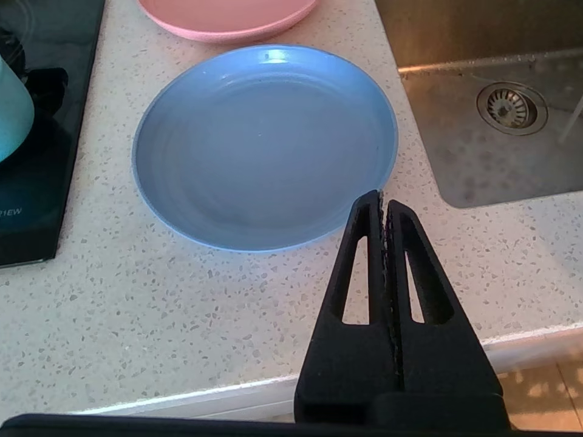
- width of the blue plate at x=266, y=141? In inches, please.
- roughly 7.5 in
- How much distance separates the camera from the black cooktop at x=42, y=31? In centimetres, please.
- roughly 37.4 cm
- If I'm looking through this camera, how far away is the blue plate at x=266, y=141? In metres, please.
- roughly 0.320 m
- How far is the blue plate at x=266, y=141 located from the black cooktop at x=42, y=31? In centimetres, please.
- roughly 25.9 cm
